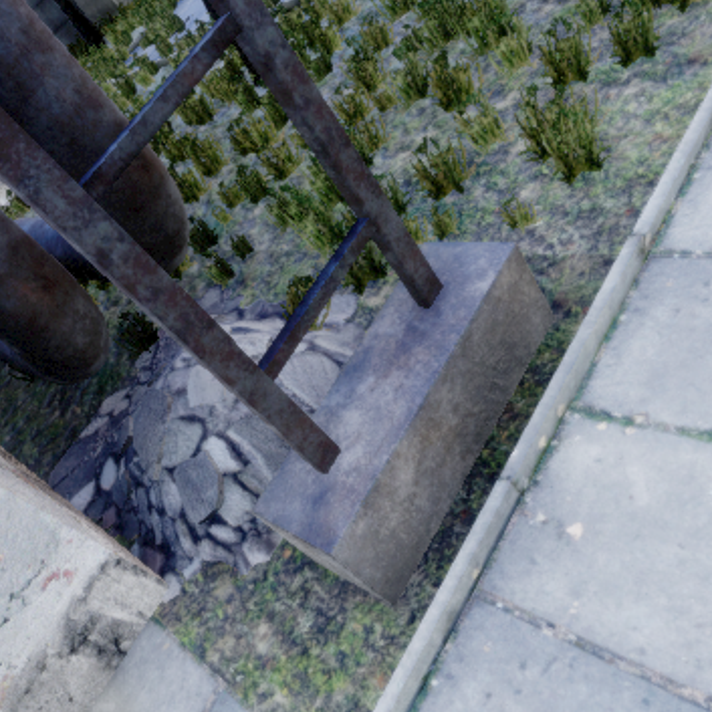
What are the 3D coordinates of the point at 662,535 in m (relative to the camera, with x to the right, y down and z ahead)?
(1.20, 0.72, 2.69)

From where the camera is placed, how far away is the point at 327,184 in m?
5.62

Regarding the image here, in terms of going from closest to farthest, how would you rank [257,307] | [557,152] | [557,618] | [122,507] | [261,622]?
[557,618]
[261,622]
[557,152]
[122,507]
[257,307]

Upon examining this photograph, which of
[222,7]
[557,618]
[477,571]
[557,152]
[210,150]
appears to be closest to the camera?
[222,7]

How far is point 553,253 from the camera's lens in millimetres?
4002

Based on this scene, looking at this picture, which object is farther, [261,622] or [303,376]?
[303,376]

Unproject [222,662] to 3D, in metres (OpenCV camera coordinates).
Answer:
(-0.72, 1.65, 3.32)

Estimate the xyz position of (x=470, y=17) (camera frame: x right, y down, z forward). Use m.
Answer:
(1.00, -3.06, 6.19)

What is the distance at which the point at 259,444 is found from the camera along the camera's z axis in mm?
3962

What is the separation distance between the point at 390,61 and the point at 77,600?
19.9 feet

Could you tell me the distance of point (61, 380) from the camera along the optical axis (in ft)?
13.6

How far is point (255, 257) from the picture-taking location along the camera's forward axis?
597 cm

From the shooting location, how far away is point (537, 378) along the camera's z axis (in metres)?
3.48

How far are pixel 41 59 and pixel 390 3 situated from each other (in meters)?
5.21

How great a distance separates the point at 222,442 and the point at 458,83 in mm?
3527

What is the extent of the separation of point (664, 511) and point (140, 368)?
14.8 feet

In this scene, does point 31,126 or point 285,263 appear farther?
point 285,263

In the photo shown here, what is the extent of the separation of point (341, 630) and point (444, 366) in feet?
4.51

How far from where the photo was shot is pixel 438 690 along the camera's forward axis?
2.70 metres

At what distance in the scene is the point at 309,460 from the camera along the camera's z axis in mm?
2895

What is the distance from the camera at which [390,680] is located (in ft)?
8.79

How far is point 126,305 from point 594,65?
4.87 meters

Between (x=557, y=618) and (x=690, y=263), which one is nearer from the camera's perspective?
(x=557, y=618)
